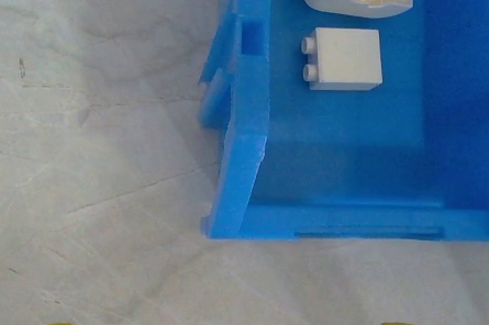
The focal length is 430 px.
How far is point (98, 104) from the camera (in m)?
0.24
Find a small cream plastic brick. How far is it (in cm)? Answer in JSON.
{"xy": [343, 56], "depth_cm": 24.2}
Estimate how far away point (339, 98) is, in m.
0.26
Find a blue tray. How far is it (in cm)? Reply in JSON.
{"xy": [463, 149], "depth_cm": 23.1}
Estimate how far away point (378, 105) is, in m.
0.26
